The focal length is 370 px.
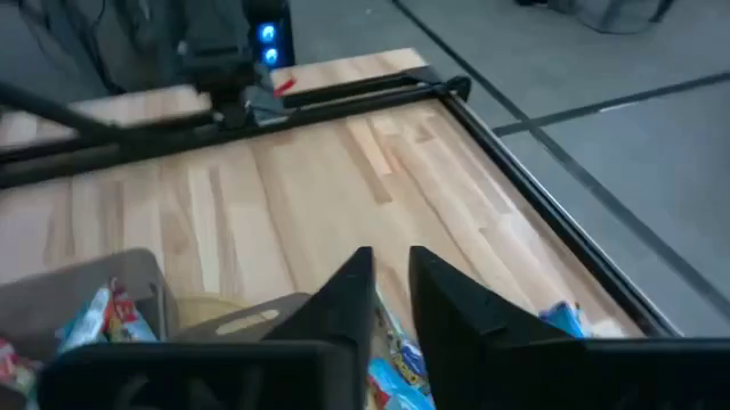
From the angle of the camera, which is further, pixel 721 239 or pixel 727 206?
pixel 727 206

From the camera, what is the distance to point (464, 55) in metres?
2.518

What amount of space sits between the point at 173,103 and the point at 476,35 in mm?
2593

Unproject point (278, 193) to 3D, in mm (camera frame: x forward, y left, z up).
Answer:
(531, 119, 14)

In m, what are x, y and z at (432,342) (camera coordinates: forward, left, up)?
(0.084, -0.016, -0.032)

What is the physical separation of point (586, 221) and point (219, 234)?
162.8 centimetres

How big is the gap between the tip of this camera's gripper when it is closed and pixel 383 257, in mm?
363

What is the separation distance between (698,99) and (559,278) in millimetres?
2700

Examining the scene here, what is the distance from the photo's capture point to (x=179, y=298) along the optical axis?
0.422 metres

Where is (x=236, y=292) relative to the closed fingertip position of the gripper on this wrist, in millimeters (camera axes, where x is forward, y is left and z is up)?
(322, 157, -86)

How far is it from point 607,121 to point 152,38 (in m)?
2.731

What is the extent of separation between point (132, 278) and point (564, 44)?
312.3 centimetres

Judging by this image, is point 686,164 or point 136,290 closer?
point 136,290

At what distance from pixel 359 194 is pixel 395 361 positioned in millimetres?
238

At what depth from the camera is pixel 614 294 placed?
0.439m

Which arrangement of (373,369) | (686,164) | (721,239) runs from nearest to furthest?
(373,369) < (721,239) < (686,164)

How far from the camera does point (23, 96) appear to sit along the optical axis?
1.457ft

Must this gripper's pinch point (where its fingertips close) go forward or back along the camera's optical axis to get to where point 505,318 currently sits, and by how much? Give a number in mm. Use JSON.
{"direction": "back", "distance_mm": 43}

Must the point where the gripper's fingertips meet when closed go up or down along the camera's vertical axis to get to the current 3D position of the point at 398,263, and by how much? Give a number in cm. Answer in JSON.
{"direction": "down", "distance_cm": 5.7}

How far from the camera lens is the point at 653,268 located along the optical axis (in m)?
1.473

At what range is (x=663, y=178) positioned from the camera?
1.818 m

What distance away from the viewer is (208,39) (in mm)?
497

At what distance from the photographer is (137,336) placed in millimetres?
369

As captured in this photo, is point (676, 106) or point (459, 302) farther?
point (676, 106)

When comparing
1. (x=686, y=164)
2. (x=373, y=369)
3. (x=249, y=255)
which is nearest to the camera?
(x=373, y=369)

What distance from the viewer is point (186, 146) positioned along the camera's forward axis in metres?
0.573

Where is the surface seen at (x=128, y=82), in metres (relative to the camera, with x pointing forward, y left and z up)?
(1.550, 0.985, 0.506)
